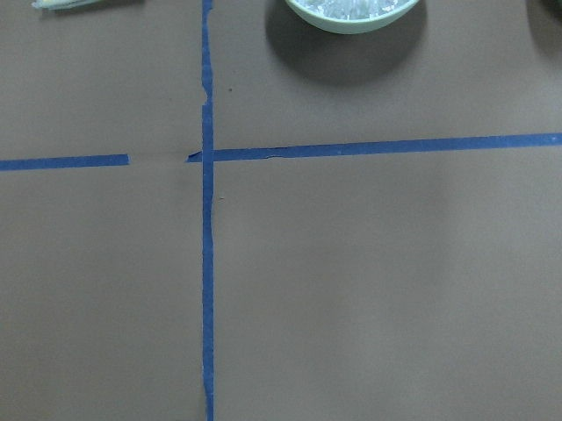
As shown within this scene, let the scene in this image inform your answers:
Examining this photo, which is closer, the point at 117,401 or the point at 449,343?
the point at 449,343

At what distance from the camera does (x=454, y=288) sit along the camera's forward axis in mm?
324

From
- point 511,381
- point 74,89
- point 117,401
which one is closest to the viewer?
point 511,381

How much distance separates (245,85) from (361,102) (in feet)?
0.331

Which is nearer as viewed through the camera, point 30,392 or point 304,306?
point 304,306

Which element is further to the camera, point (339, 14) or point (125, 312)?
point (125, 312)

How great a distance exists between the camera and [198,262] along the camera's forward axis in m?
0.349

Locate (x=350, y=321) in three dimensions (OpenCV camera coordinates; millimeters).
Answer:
(56, 92, 332)

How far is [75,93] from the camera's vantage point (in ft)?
1.218

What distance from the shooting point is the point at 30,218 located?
369 millimetres

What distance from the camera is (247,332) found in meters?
0.340

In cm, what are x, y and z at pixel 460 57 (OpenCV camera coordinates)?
(14.7, -12.6, 33.5)

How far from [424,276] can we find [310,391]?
0.132 meters

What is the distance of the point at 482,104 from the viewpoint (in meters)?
0.331

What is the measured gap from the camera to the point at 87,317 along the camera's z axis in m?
0.357

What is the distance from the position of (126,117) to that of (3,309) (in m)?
0.206

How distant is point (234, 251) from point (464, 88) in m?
0.235

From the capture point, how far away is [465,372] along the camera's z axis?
1.048 ft

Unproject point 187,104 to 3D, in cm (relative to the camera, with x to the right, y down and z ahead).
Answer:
(-8.4, -9.2, 35.9)

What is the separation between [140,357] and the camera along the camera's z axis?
13.75 inches

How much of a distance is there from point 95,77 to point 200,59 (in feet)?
0.327

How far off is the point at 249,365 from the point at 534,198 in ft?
0.875

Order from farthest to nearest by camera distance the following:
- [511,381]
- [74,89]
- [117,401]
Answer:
[74,89]
[117,401]
[511,381]
